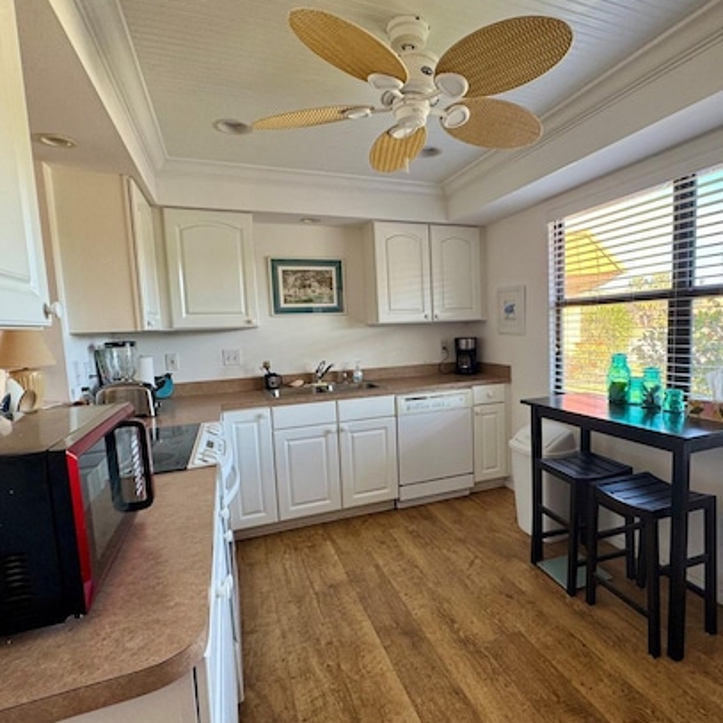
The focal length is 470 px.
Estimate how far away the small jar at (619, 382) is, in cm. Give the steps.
Edges: (619, 352), (619, 405)
True span ≈ 26.9 cm
Apparent span = 405 - 352 = 53 px
Distance from the camera = focal length * true span / apparent span = 470 * 26.9 / 53 = 238.5 cm
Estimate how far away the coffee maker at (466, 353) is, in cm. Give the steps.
Edges: (465, 336), (467, 375)
True span ≈ 31.7 cm
Apparent span = sqrt((467 - 465)^2 + (375 - 336)^2) = 39 px
Distance from the camera = focal length * true span / apparent span = 470 * 31.7 / 39 = 382.0 cm
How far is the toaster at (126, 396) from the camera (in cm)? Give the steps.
Edges: (96, 393), (155, 412)
True span ≈ 30.5 cm
Apparent span = sqrt((155 - 96)^2 + (412 - 393)^2) = 62 px
Distance from the camera = focal length * true span / apparent span = 470 * 30.5 / 62 = 231.2 cm
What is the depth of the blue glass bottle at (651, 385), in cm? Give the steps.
Edges: (651, 366), (653, 410)
True span ≈ 21.4 cm
Apparent span = sqrt((653 - 651)^2 + (410 - 366)^2) = 44 px
Distance from the camera = focal length * true span / apparent span = 470 * 21.4 / 44 = 228.6 cm
